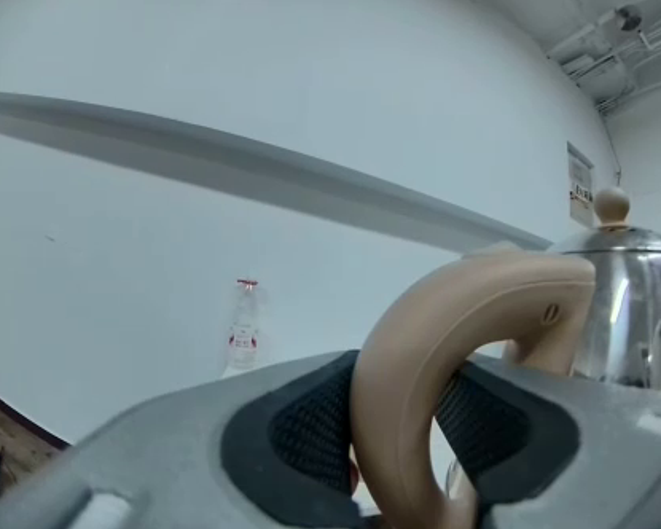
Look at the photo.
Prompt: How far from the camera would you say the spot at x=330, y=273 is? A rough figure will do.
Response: 35in

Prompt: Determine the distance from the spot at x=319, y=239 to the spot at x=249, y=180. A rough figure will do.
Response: 13in

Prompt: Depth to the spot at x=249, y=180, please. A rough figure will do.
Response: 32in

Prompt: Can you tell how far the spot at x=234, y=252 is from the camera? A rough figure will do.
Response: 33in

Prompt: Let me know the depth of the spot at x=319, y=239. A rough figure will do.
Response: 34in

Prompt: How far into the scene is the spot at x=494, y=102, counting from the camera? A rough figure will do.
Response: 31in

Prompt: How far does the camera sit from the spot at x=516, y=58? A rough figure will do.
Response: 32in

